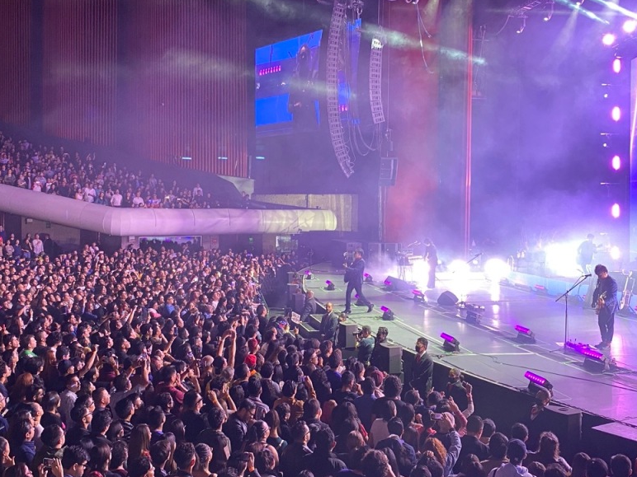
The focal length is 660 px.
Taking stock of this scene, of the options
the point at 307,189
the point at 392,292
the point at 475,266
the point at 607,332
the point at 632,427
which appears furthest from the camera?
the point at 307,189

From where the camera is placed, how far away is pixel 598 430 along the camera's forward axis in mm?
5728

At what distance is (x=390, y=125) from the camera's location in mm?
18820

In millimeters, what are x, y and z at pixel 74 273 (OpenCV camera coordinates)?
(-4809, 696, 13119)

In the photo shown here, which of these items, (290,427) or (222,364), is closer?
(290,427)

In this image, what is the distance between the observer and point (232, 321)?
322 inches

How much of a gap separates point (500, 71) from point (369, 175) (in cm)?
528

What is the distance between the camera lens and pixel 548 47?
16.7 m

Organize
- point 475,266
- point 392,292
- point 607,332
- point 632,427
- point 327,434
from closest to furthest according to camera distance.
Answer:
point 327,434
point 632,427
point 607,332
point 392,292
point 475,266

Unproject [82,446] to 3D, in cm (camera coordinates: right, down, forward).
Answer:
(-144, 127, 410)

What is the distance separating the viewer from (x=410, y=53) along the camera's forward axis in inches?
719

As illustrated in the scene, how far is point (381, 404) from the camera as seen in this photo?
5.30m

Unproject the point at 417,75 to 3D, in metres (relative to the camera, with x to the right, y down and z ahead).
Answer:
(2.77, -4.59, 18.22)

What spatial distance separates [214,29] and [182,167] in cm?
494

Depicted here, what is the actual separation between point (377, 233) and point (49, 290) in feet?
37.8

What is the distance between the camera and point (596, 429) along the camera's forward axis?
226 inches

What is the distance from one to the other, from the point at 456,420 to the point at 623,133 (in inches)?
517

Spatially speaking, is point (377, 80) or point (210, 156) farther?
point (210, 156)

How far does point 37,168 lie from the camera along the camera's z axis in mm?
18428

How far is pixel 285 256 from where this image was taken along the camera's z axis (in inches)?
729

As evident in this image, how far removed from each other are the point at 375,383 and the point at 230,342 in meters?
1.97

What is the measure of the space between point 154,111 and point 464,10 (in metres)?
10.9

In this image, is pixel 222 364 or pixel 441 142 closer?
pixel 222 364
